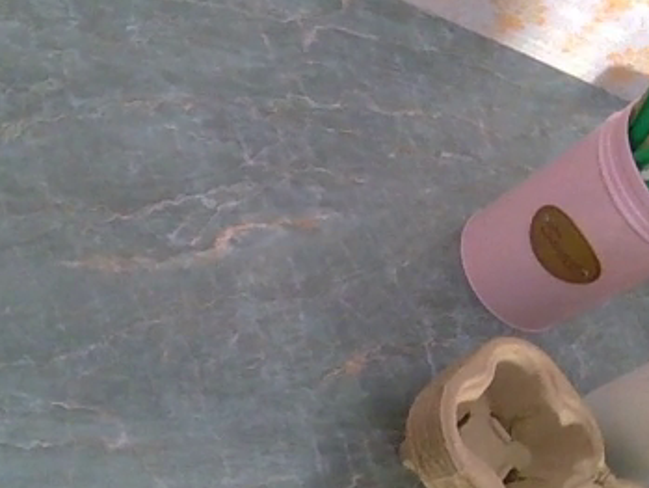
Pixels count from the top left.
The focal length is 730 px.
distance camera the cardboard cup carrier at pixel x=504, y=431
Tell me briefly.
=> Around 44.6 centimeters.
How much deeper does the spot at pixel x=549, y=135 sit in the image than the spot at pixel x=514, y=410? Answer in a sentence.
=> I'd say 23.3 centimeters.
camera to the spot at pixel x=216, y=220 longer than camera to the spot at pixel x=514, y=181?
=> nope
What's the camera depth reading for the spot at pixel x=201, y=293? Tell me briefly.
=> Maybe 43.3 centimeters.
